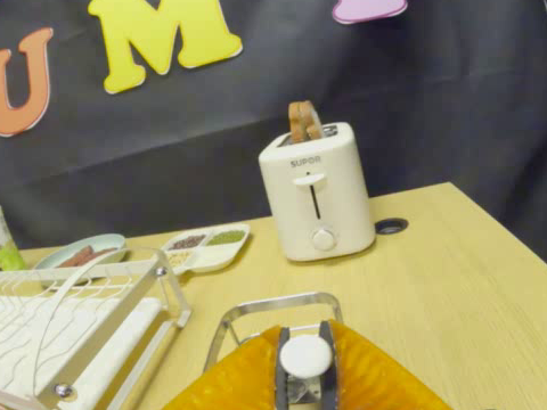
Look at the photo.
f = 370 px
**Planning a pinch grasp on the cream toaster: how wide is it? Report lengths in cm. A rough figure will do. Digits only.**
12

